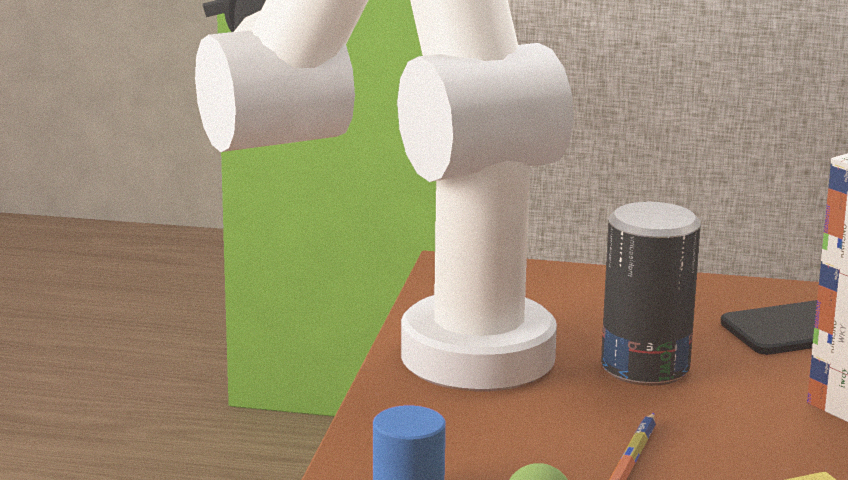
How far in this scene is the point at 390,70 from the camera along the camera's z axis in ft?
8.805

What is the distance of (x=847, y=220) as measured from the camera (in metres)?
1.201

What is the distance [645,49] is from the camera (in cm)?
158.4

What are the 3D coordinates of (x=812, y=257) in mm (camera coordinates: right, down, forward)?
(357, 16, 1623)

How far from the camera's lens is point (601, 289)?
146.2 centimetres

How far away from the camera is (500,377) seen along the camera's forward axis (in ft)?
4.173

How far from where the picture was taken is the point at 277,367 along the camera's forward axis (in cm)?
289.8

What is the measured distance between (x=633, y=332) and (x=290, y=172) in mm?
1551

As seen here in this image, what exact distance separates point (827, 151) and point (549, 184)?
0.254 m

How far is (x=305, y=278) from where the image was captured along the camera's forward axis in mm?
2832

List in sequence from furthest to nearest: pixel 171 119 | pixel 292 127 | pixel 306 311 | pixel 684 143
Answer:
pixel 171 119 → pixel 306 311 → pixel 684 143 → pixel 292 127

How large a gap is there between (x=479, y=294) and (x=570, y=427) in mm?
119

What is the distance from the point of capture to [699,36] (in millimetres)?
1571

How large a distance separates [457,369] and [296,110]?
0.746 feet

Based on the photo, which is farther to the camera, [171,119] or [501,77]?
[171,119]

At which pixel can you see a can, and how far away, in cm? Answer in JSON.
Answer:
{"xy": [650, 292], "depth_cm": 126.0}

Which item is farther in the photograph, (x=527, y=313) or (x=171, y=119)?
(x=171, y=119)

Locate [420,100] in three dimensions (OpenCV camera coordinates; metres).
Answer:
(-0.002, -0.098, 1.241)
